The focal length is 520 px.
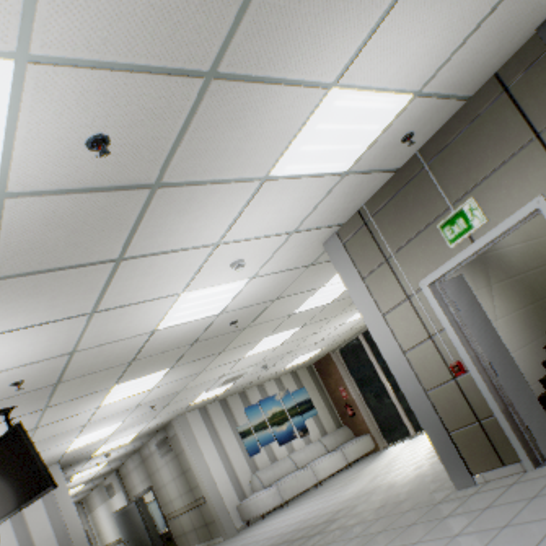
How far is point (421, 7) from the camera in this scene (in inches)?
134

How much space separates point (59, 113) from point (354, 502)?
24.5 ft

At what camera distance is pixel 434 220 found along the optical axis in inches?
209

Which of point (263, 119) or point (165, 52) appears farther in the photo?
point (263, 119)

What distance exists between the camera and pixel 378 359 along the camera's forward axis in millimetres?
14631

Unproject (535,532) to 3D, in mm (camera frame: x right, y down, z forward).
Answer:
(1793, 1773, 3334)

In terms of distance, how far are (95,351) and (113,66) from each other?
13.9 feet

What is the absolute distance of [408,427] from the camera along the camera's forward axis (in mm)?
14103

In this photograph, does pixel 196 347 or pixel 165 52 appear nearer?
pixel 165 52

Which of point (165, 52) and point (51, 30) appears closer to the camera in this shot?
point (51, 30)

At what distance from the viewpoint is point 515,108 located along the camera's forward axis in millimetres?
4522

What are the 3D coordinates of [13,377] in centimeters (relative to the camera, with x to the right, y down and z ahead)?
(-284, 118, 582)

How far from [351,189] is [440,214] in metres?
0.94

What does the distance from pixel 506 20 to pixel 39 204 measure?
3.56 m

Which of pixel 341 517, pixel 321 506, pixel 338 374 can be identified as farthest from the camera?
pixel 338 374

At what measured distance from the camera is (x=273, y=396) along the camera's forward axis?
1521 cm

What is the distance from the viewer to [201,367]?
9.64 meters

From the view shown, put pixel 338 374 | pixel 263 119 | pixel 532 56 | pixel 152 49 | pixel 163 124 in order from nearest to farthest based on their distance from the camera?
1. pixel 152 49
2. pixel 163 124
3. pixel 263 119
4. pixel 532 56
5. pixel 338 374

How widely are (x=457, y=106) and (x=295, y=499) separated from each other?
37.7 ft

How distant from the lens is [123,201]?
3800 millimetres

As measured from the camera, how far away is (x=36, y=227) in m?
3.61

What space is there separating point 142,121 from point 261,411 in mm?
12623

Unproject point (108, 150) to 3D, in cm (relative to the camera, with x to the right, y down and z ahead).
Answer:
(-94, -69, 313)
